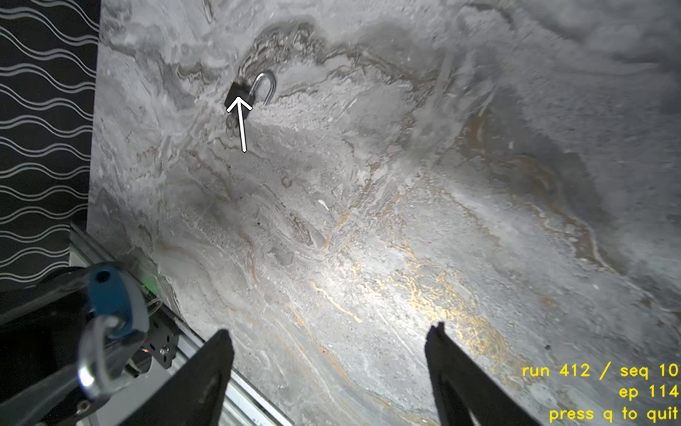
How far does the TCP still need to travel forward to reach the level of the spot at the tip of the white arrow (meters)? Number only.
0.234
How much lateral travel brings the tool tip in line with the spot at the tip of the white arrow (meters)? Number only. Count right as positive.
-0.099
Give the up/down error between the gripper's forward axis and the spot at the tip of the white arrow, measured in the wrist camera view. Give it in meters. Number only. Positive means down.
-0.069
